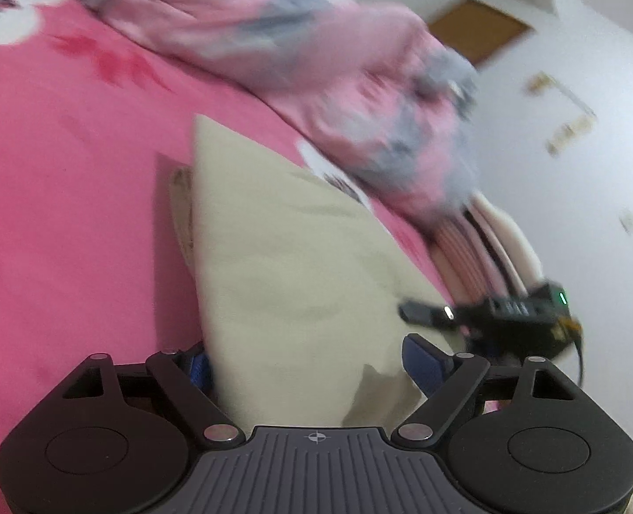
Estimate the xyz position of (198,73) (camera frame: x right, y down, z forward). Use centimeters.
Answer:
(-14.2, -22.1, 33.7)

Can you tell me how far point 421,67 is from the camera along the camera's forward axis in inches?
25.37

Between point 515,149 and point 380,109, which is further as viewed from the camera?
point 515,149

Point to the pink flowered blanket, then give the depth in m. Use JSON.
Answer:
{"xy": [63, 200], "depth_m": 0.125}

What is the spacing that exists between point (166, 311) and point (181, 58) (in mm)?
319

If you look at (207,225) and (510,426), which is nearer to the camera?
(510,426)

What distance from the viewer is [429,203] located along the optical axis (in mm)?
726

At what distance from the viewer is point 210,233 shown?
5.99 inches

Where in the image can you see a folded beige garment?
(282, 270)

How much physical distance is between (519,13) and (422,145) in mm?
2303

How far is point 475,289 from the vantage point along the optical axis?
69.4 centimetres

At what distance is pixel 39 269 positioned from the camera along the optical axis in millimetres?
97

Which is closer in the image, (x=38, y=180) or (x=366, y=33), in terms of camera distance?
(x=38, y=180)

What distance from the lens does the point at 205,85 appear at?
1.111 ft

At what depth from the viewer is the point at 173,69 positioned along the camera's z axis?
0.30 m

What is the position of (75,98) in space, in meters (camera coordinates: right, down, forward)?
(-0.165, -0.109, 0.162)

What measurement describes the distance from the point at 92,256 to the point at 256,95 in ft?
1.28

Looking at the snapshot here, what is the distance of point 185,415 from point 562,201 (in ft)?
6.01

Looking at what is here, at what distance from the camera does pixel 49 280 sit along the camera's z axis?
0.326 ft
